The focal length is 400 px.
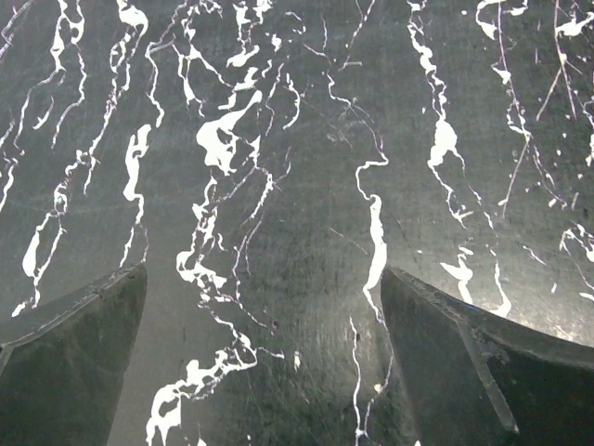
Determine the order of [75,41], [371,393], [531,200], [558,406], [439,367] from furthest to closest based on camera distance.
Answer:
[75,41], [531,200], [371,393], [439,367], [558,406]

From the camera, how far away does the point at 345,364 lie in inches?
7.12

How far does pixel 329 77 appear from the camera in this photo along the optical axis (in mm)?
243

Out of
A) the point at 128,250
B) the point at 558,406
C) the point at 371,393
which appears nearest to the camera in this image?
the point at 558,406

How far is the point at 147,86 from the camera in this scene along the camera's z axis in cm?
26.3

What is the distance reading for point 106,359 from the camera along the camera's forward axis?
11.1 centimetres

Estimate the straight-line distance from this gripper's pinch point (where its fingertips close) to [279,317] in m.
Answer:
0.052

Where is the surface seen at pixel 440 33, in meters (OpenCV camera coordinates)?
(0.084, -0.111, 0.243)

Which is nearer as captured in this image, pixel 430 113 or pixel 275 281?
pixel 275 281

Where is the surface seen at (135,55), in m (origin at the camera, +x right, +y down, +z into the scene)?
(-0.114, -0.118, 0.276)

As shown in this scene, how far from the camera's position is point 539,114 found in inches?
8.41

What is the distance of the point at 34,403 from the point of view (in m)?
0.075

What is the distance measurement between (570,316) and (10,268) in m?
0.290

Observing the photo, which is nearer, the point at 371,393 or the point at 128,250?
the point at 371,393

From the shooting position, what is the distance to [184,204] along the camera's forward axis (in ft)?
0.736

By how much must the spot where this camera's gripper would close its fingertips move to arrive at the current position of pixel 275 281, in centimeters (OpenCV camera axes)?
(0.2, 1.0, 5.1)

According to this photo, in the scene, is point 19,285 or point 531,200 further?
point 19,285

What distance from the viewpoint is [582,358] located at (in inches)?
2.80

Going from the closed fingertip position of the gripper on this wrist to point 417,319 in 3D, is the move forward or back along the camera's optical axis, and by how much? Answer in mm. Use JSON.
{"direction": "back", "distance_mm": 32}

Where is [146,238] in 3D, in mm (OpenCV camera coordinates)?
(-85, 9, 220)

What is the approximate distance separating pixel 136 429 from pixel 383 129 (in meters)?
0.197

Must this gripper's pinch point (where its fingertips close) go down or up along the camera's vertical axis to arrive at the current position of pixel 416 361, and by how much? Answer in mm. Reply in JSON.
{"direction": "down", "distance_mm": 21}

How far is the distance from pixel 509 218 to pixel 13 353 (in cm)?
19.9

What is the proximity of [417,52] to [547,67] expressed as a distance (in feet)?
0.223

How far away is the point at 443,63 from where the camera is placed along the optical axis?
0.769 ft

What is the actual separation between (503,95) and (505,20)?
0.174 feet

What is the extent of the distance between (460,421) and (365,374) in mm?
89
